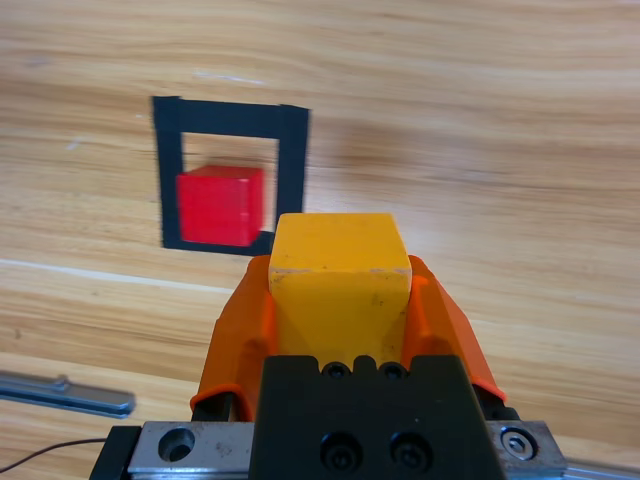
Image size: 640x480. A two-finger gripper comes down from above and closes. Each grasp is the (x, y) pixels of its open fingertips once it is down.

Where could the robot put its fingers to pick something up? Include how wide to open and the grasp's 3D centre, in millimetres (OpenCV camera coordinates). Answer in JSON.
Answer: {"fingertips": [[228, 260], [232, 127]], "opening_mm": 88, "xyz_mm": [-58, -32, 252]}

